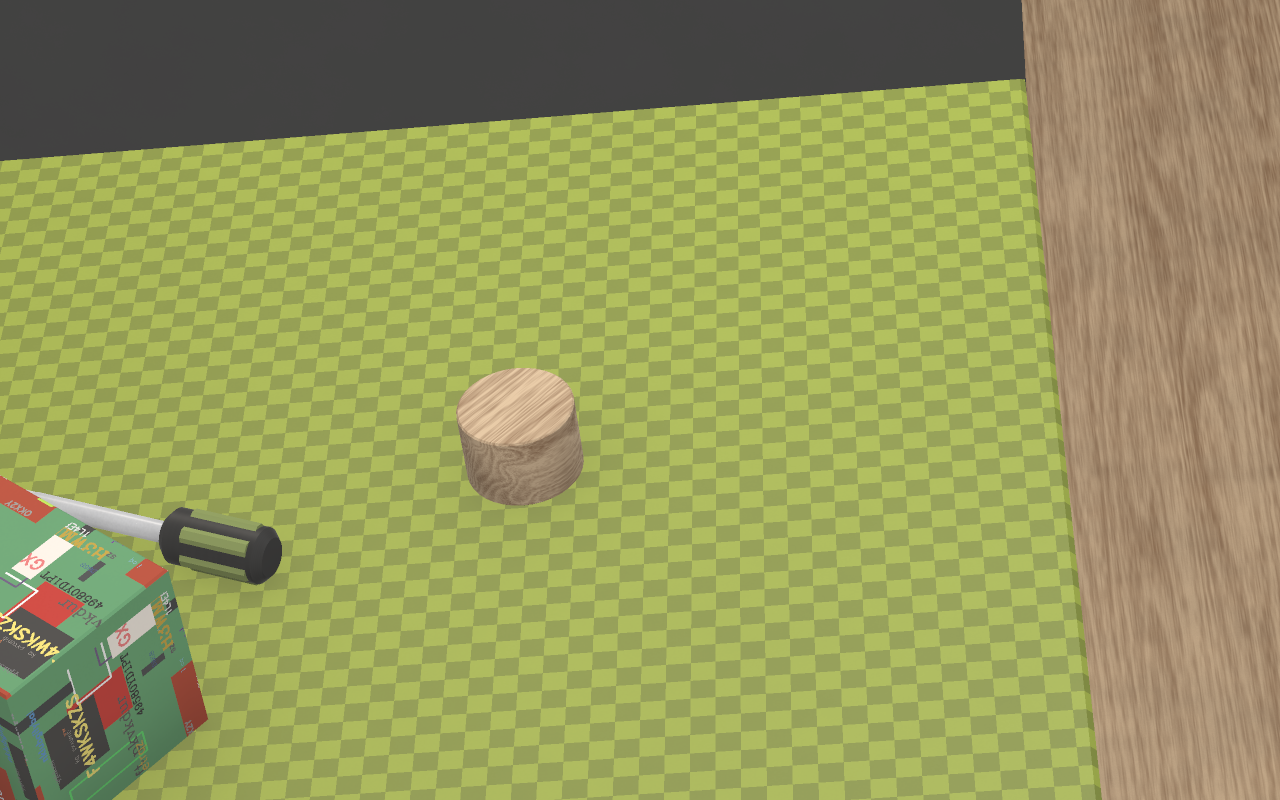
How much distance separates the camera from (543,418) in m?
1.26

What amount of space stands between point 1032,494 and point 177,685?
0.969 ft

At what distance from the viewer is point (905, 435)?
1274mm

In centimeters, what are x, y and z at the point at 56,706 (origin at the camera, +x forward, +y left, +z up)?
(114.4, 18.2, -9.6)

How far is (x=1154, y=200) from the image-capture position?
2695mm

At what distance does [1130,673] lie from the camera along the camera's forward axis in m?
2.33

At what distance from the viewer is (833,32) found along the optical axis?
70.34 inches

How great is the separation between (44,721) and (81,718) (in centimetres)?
1.6

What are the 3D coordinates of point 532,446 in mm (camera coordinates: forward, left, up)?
(1251, 37, -16)

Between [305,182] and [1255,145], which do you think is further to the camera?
[1255,145]

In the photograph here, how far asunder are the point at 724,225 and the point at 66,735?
1.155 ft

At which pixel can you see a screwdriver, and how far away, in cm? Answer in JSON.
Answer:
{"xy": [192, 538], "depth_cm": 124.6}

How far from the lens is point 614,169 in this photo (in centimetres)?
140.9

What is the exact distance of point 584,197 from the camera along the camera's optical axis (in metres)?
1.40

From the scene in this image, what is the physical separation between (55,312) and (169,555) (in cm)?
16.5

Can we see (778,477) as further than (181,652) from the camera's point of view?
Yes

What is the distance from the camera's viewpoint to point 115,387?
4.404 feet

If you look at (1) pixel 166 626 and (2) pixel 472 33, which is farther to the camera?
(2) pixel 472 33
